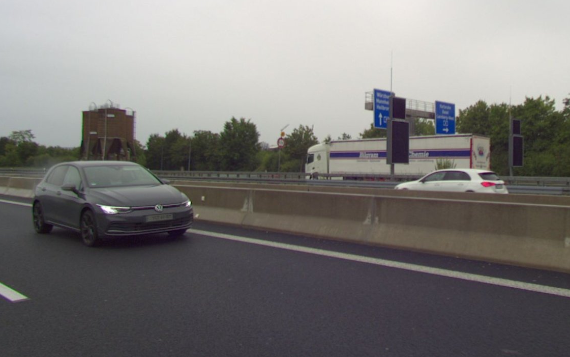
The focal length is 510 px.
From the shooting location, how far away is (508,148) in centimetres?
3301

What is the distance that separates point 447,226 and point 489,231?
2.36ft

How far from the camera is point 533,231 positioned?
21.2 feet

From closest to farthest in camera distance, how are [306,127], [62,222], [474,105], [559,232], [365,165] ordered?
[559,232]
[62,222]
[365,165]
[474,105]
[306,127]

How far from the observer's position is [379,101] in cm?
4541

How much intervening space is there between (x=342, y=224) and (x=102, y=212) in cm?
449

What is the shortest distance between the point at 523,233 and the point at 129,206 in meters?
7.19

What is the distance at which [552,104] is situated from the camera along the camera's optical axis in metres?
61.3

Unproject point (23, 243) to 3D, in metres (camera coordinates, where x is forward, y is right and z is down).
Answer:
(10.21, -4.75, 1.14)

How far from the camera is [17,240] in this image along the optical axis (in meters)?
10.4

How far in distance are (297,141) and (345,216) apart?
68335 mm

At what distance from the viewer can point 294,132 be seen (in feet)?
257

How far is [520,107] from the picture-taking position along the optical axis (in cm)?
6215

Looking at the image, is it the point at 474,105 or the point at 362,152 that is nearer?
the point at 362,152

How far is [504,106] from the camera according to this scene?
68303mm

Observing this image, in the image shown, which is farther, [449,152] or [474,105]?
[474,105]

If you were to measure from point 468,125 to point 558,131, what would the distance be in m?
14.4

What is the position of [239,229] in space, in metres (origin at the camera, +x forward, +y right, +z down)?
(10.94, -0.92, 1.02)

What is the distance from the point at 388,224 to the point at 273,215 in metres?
2.93

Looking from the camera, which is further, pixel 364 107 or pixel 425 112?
pixel 425 112

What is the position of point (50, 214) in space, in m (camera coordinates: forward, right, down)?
(10.79, -4.55, 0.66)

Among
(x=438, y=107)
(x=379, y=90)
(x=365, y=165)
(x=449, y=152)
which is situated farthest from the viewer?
(x=438, y=107)

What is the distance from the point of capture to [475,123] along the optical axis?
229ft
